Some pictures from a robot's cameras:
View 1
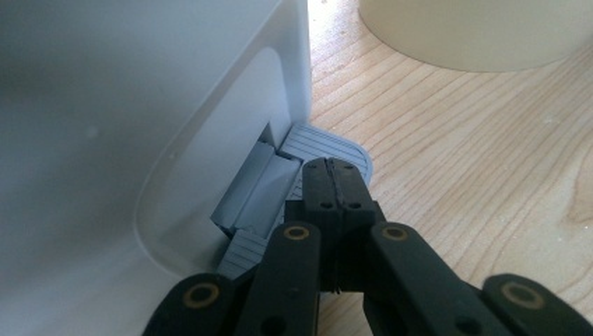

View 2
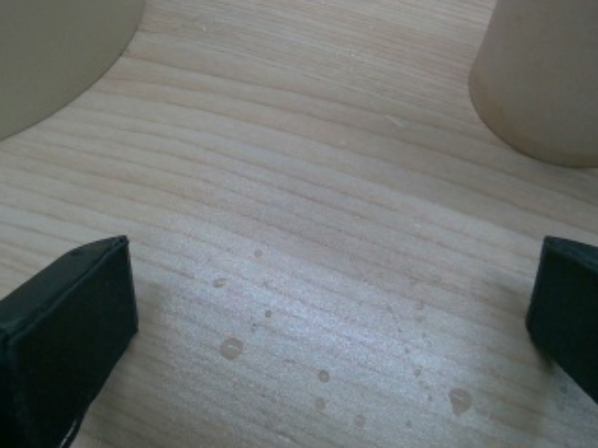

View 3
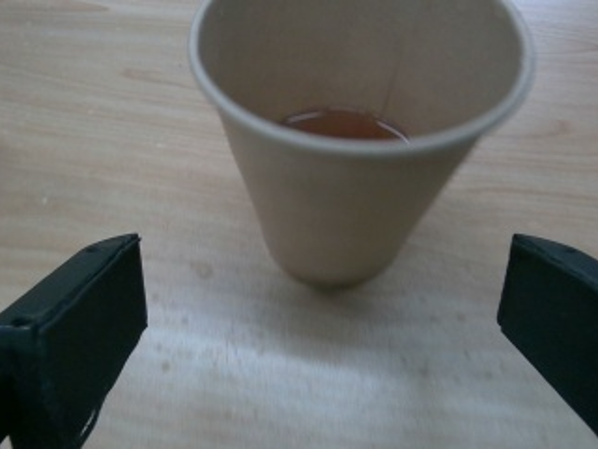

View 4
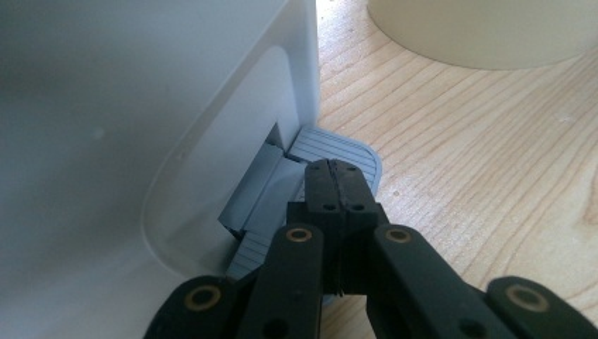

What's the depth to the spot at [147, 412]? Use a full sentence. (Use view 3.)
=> The spot at [147, 412] sits 4.9 inches from the camera.
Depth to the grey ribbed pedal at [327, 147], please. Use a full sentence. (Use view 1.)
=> Looking through the camera, the grey ribbed pedal at [327, 147] is about 4.8 inches away.
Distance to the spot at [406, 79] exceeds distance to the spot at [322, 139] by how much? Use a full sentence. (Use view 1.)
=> The distance from the camera to the spot at [406, 79] exceeds that to the spot at [322, 139] by 1.2 inches.
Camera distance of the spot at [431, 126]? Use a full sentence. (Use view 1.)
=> The spot at [431, 126] appears at a camera distance of 5.6 inches.
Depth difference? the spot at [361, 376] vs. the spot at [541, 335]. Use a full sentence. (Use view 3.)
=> The additional distance from the camera to the spot at [361, 376], beyond the spot at [541, 335], is 1.8 inches.
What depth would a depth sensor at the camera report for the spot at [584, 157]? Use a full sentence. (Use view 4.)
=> Measured from the camera, the spot at [584, 157] is 4.9 inches away.
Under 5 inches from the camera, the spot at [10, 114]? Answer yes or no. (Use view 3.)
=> No
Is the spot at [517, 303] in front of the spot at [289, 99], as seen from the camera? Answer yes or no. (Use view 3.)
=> Yes
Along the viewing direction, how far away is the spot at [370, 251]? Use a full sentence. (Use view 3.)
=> The camera sees the spot at [370, 251] at a depth of 4.6 inches.
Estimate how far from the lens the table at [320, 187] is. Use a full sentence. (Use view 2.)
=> Seen from the camera, the table at [320, 187] lies at a depth of 4.5 inches.
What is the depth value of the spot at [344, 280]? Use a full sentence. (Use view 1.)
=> The camera sees the spot at [344, 280] at a depth of 3.2 inches.
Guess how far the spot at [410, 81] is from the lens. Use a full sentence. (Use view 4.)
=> The spot at [410, 81] is at a depth of 6.1 inches.
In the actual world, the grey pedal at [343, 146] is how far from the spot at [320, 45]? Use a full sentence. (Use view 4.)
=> The vector from the grey pedal at [343, 146] to the spot at [320, 45] has a length of 3.1 inches.
